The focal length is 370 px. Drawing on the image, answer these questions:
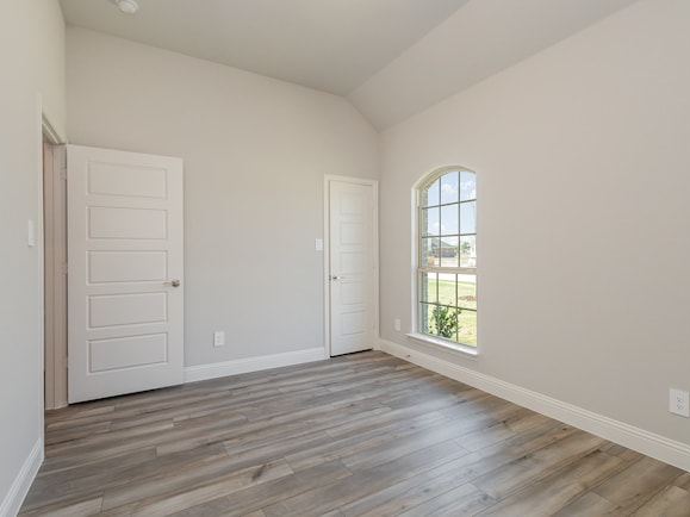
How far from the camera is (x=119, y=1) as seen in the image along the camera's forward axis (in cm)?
272

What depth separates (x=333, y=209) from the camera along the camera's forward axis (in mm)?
4273

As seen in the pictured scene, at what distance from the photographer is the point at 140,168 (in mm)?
3204

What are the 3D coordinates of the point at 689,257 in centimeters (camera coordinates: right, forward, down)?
(193, 201, 0)

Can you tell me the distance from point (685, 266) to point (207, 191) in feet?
12.0

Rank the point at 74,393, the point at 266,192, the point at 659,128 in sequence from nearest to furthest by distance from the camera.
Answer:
the point at 659,128, the point at 74,393, the point at 266,192

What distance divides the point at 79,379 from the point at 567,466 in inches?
139

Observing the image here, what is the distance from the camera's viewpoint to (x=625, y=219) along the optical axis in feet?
7.47

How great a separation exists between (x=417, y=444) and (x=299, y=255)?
235cm

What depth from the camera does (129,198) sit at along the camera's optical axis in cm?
317

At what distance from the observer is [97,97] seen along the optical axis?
10.3 ft

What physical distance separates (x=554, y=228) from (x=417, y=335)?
73.5 inches

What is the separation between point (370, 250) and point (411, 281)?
725 mm

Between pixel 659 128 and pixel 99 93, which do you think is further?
pixel 99 93

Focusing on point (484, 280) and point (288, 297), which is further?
point (288, 297)

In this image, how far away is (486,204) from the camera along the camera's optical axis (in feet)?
10.5

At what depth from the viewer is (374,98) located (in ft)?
13.5

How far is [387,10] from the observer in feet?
9.24

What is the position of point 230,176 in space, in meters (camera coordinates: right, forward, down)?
(-1.14, 3.68, -0.82)

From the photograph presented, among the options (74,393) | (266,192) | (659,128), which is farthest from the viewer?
(266,192)

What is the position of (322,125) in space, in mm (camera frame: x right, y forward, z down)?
(-255, 4205, -1524)

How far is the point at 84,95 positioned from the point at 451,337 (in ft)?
13.0
